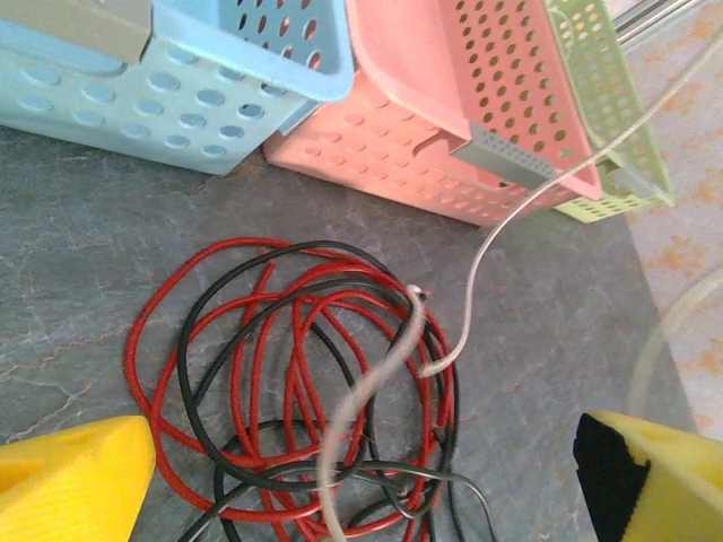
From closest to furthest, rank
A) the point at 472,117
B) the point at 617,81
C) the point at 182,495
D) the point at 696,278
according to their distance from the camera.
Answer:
the point at 182,495 < the point at 472,117 < the point at 617,81 < the point at 696,278

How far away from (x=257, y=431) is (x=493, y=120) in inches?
11.47

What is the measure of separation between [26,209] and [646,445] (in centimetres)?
18.4

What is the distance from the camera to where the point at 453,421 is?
235mm

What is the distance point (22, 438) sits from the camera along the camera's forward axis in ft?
0.427

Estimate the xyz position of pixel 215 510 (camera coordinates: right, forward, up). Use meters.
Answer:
(-0.045, 0.141, -0.076)

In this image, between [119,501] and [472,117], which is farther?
[472,117]

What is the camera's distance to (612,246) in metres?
0.522

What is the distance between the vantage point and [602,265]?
0.480m

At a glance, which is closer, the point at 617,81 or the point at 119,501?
the point at 119,501

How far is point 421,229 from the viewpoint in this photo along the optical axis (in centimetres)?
28.8

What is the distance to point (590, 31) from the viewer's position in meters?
0.511

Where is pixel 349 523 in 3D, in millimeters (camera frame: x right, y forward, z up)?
(-3, 188, -107)

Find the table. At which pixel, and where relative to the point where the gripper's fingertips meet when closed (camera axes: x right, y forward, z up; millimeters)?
(79,237), offset (-100, 63, 47)

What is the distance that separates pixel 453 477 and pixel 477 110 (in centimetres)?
27.9

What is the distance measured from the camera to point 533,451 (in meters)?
0.294

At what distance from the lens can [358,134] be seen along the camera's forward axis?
199 mm

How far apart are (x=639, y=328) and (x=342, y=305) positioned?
42.9 centimetres
